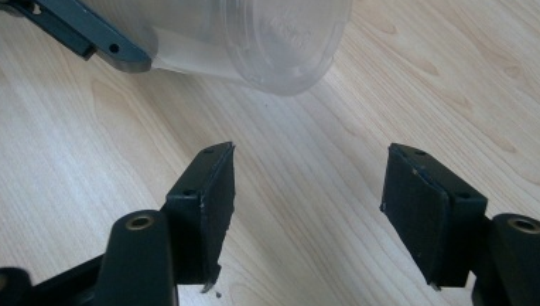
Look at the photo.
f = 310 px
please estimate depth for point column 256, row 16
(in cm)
approximately 8.3 cm

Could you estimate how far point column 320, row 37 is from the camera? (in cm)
approximately 9.6 cm

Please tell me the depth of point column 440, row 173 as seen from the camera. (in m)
approximately 0.079 m

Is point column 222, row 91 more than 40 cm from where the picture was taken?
no

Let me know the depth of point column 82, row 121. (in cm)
approximately 21.7 cm

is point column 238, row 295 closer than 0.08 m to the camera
no

